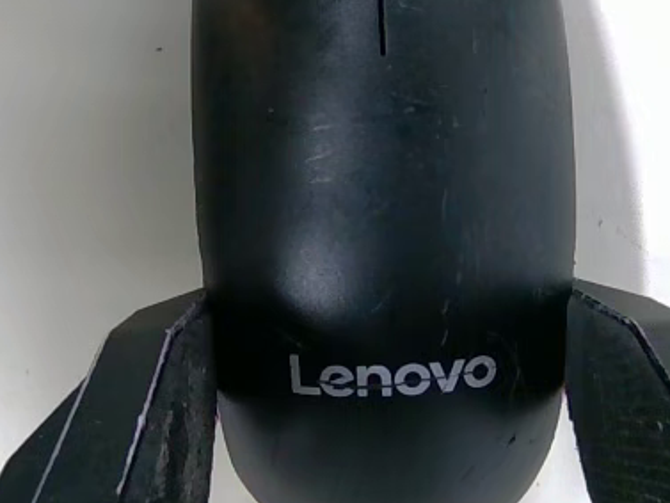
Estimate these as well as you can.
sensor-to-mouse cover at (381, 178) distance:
3.4 inches
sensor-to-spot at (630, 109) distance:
5.1 inches
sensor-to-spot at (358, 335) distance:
3.3 inches
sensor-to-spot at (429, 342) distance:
3.3 inches
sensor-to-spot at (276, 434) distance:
3.5 inches
